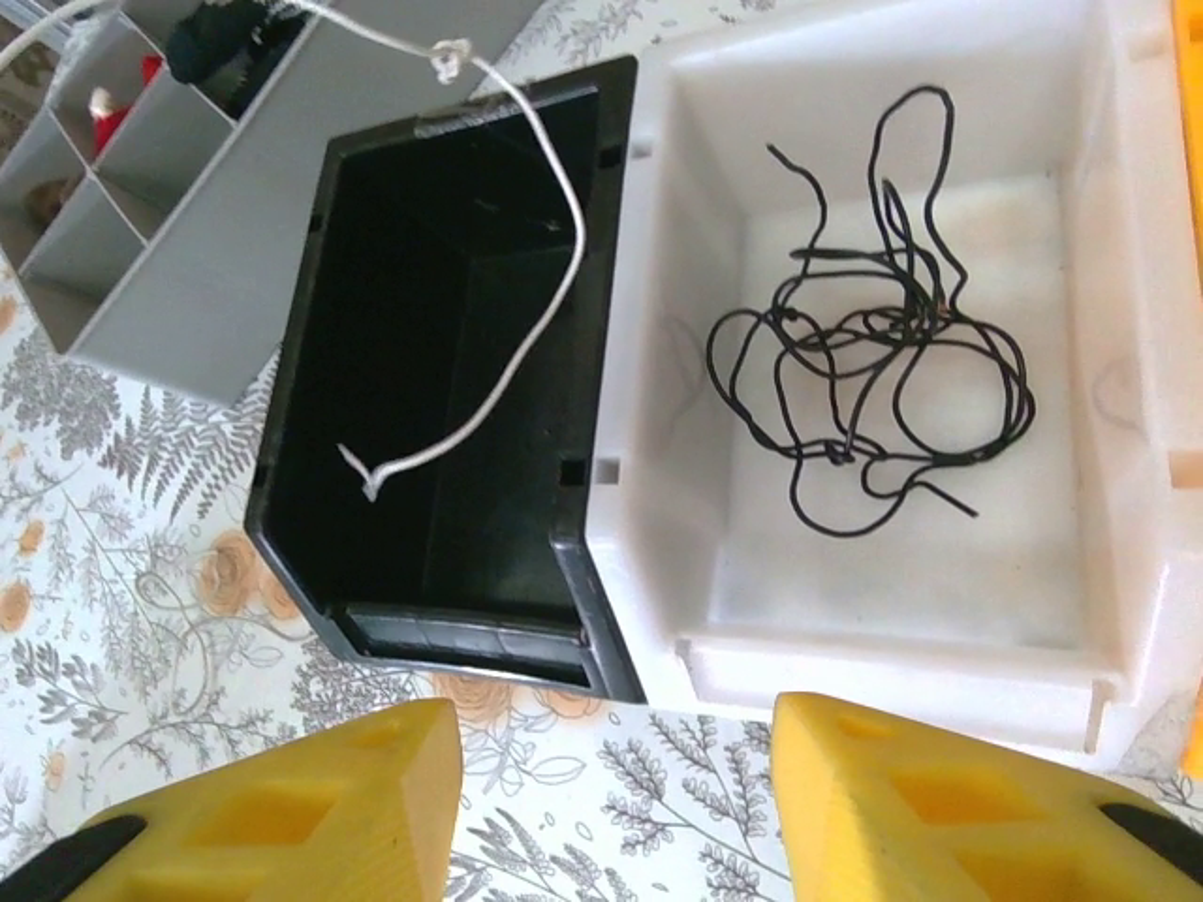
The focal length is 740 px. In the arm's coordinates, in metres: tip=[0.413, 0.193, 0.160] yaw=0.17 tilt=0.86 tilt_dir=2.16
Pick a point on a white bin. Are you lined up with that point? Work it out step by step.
White bin: pixel (1034, 624)
Spot straight below the gripper: (822, 708)
Error right in the picture ≈ 0.058 m
Error up in the picture ≈ 0.020 m
Picture right, in the arm's axes = (cos(yaw), sin(yaw)) = (cos(0.17), sin(0.17)) = (0.986, 0.169)
Picture up, in the arm's axes = (-sin(yaw), cos(yaw)) = (-0.169, 0.986)
Move = error right × picture right + error up × picture up = 0.058 × (0.986, 0.169) + 0.020 × (-0.169, 0.986) = (0.054, 0.030) m
Goal = tip + move = (0.413, 0.193) + (0.054, 0.030) = (0.467, 0.223) m
Distance to move = √(0.054² + 0.030²) = 0.062 m
Lined up (within 0.02 m)? 0.062 ≥ 0.02, so no
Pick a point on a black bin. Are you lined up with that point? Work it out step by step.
Black bin: pixel (440, 226)
Spot straight below the gripper: (822, 708)
Error right in the picture ≈ -0.120 m
Error up in the picture ≈ 0.182 m
Picture right, in the arm's axes = (cos(yaw), sin(yaw)) = (cos(0.17), sin(0.17)) = (0.986, 0.169)
Picture up, in the arm's axes = (-sin(yaw), cos(yaw)) = (-0.169, 0.986)
Move = error right × picture right + error up × picture up = -0.120 × (0.986, 0.169) + 0.182 × (-0.169, 0.986) = (-0.149, 0.159) m
Goal = tip + move = (0.413, 0.193) + (-0.149, 0.159) = (0.264, 0.352) m
Distance to move = √((-0.149)² + 0.159²) = 0.218 m
Lined up (within 0.02 m)? 0.218 ≥ 0.02, so no
